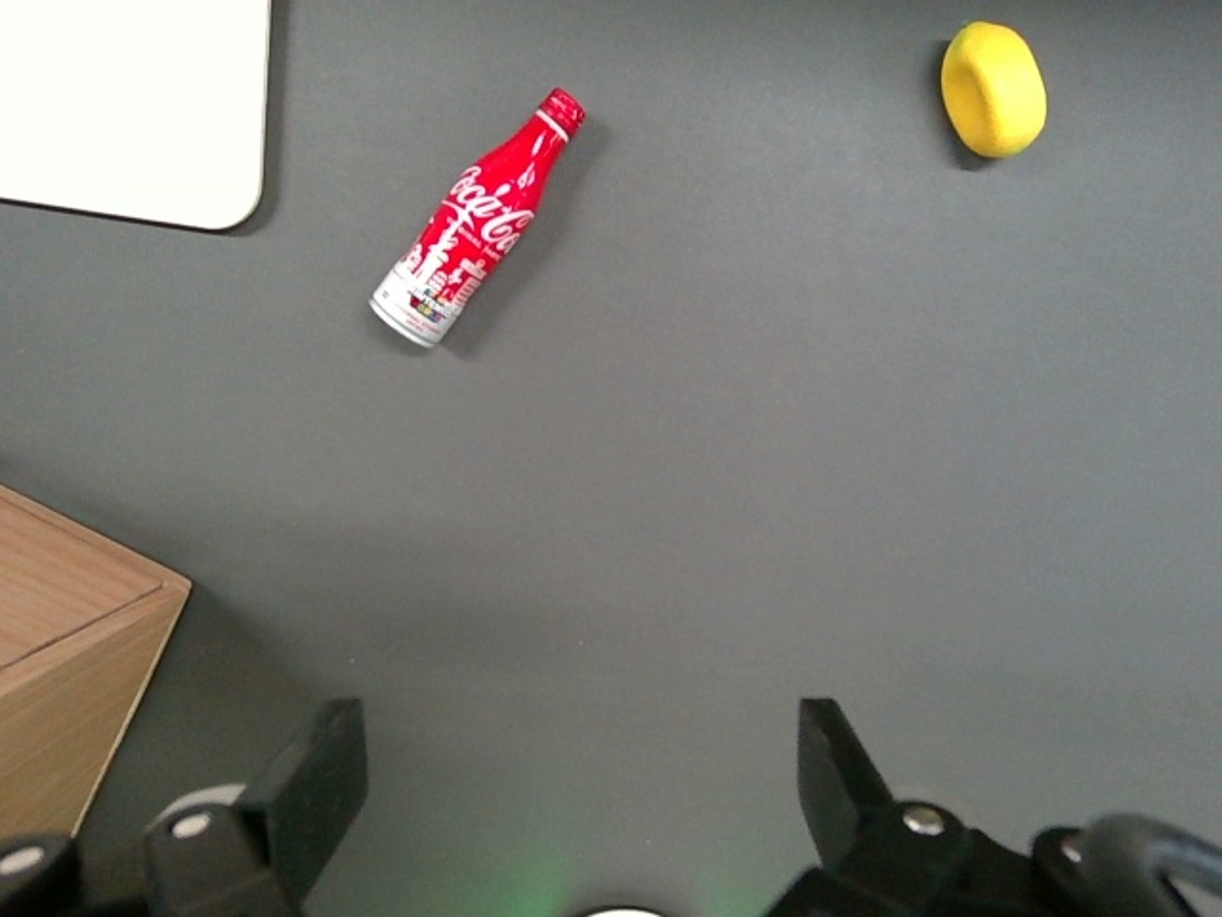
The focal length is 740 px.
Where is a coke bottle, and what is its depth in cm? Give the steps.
Pixel: (485, 211)
Edge pixels: (397, 331), (572, 95)
Size in pixels = √((572 - 397)² + (331 - 95)²) = 294 px
Physical size ≈ 19.4 cm
Depth = focal length × physical size / size in pixels = 740 × 19.4 / 294 = 48.8 cm
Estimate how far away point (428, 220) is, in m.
0.519
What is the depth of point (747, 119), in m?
0.508
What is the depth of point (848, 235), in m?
0.522
